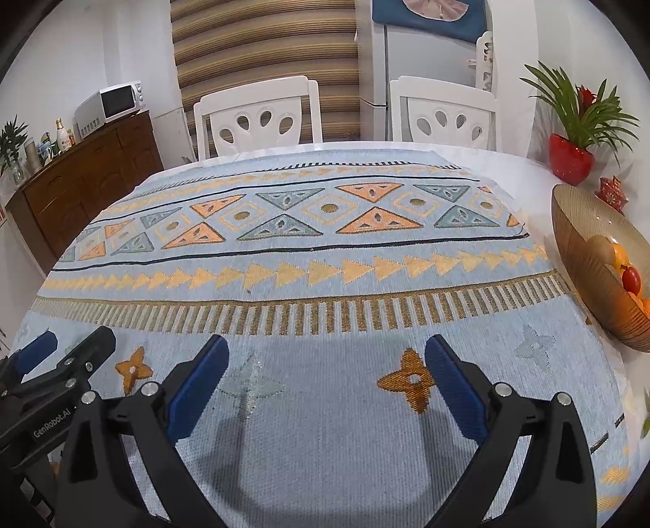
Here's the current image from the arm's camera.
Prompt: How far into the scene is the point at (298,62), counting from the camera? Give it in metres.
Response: It's about 1.235 m away.

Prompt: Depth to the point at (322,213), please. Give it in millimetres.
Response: I'd estimate 264 mm.

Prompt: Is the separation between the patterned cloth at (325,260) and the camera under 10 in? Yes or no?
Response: Yes

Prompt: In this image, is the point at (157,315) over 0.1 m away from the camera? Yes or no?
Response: Yes

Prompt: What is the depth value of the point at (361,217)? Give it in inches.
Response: The point at (361,217) sits about 10.0 in away.

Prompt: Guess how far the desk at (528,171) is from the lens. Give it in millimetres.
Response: Close to 423 mm.

